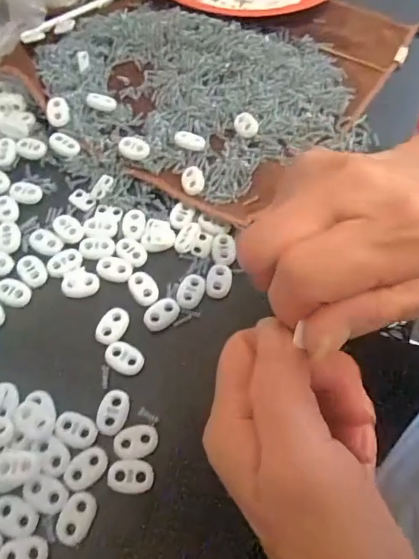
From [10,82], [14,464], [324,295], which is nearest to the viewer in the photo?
[324,295]

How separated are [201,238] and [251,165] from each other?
0.227 ft

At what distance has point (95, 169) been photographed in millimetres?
325

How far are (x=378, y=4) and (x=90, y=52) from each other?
0.98 metres

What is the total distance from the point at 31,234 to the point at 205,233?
0.381ft

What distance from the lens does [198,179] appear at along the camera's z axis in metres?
0.31

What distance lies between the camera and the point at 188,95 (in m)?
0.36

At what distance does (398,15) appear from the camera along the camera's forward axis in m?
1.10

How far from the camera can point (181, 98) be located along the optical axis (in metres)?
0.36

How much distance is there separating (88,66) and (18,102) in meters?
0.07

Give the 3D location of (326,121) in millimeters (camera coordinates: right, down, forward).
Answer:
(88, -120, 347)

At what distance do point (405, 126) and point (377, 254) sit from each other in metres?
0.39

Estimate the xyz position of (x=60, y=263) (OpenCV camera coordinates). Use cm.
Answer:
(-9.4, -1.0, 28.8)

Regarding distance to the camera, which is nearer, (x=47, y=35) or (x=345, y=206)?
(x=345, y=206)

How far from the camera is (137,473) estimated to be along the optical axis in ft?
0.77

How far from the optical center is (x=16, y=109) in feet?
1.12

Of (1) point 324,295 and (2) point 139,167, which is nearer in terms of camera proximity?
(1) point 324,295

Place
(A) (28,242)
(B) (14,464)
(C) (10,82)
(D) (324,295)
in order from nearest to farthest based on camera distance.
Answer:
(D) (324,295)
(B) (14,464)
(A) (28,242)
(C) (10,82)

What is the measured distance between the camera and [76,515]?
0.22m

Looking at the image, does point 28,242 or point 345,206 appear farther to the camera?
point 28,242

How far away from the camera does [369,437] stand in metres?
0.19

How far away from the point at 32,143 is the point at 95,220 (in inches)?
3.30

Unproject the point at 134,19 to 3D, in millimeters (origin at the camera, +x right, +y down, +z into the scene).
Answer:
(-67, -234, 403)
